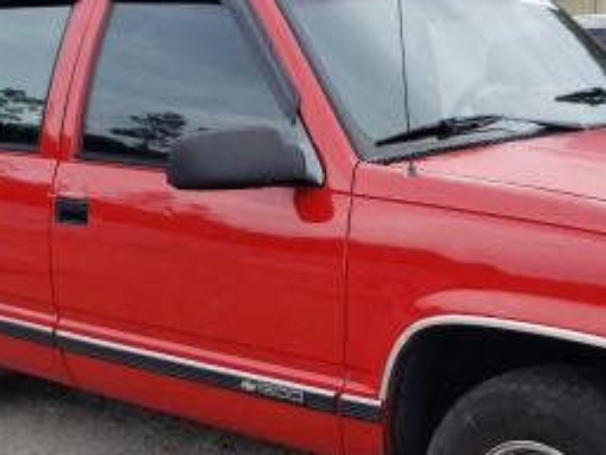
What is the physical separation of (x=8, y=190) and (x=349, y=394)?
1606mm

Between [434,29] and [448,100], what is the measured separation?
36 cm

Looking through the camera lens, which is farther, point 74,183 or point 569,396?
point 74,183

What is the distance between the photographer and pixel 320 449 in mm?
3668

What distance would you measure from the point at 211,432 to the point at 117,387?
1021mm

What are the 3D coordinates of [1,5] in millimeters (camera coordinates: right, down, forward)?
(-1091, -799, 4731)

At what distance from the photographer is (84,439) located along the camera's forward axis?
5.24m

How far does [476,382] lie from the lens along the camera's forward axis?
356 cm

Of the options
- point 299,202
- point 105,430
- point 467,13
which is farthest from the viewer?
point 105,430

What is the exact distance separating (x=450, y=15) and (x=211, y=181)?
117 cm

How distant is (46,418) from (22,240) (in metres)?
1.40

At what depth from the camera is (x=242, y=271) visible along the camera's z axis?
370cm

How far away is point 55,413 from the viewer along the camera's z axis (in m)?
5.64

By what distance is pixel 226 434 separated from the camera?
17.0 ft

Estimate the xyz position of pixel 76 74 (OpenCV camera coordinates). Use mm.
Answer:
(-747, -504, 4298)

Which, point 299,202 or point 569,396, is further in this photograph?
point 299,202

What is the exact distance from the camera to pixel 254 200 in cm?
366

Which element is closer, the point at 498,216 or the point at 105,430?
the point at 498,216

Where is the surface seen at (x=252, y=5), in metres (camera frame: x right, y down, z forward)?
(-0.15, -0.65, 3.81)

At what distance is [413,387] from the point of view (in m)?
3.43

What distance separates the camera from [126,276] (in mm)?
4068

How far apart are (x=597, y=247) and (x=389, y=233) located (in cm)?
61

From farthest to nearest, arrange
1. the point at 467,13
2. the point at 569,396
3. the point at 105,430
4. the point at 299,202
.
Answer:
the point at 105,430, the point at 467,13, the point at 299,202, the point at 569,396
